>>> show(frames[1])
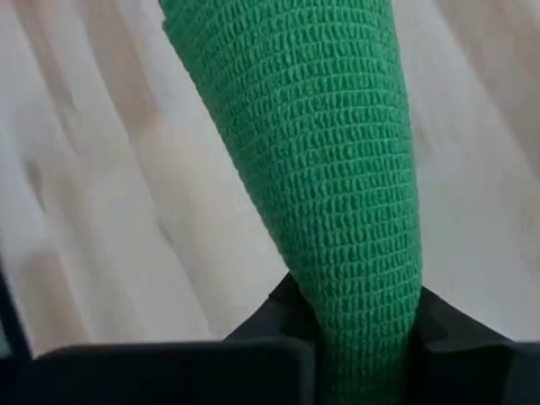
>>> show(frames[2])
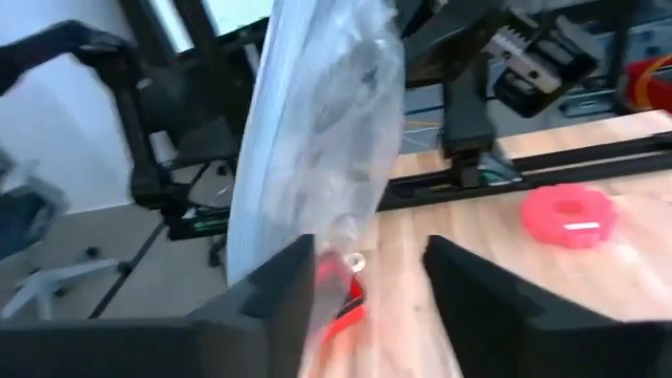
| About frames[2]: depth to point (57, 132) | 93 in |
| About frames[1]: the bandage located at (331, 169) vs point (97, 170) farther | Point (97, 170) |
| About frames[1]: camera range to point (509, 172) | 5 in |
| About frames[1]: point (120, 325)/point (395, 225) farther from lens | Point (120, 325) |
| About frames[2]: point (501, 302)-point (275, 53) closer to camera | Point (501, 302) |
